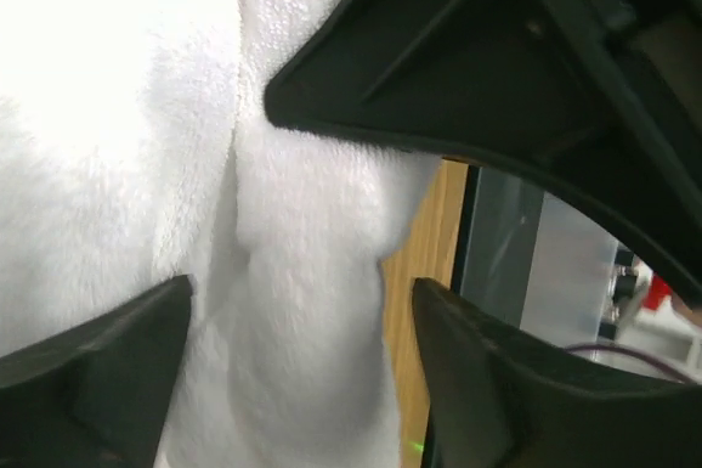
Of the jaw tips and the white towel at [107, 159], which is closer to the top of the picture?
The white towel at [107, 159].
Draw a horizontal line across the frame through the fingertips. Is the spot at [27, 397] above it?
No.
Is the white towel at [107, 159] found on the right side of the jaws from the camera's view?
No.
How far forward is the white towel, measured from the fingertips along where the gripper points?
About 14 millimetres.
